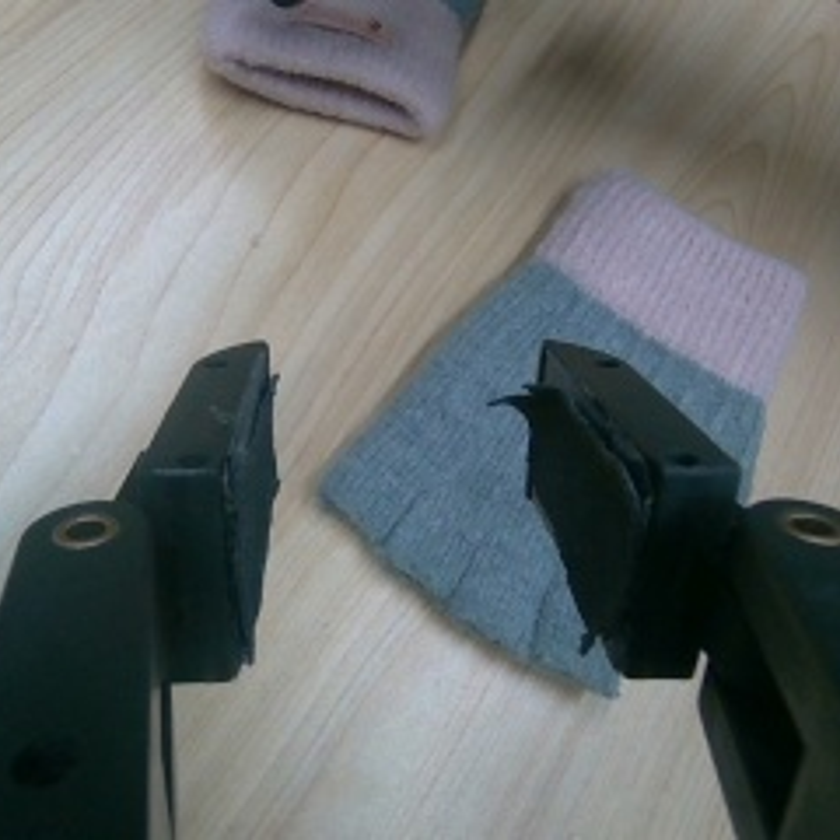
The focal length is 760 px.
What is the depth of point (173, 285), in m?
0.215
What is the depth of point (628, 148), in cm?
27.3
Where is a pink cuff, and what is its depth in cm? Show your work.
Position in the image: (351, 61)
Endpoints: (215, 70), (456, 70)
Apparent size = 456 − 215 = 241 px
True size ≈ 7.8 cm
Depth = focal length × true size ÷ apparent size = 760 × 7.8 ÷ 241 = 24.6 cm
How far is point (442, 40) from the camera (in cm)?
24.9
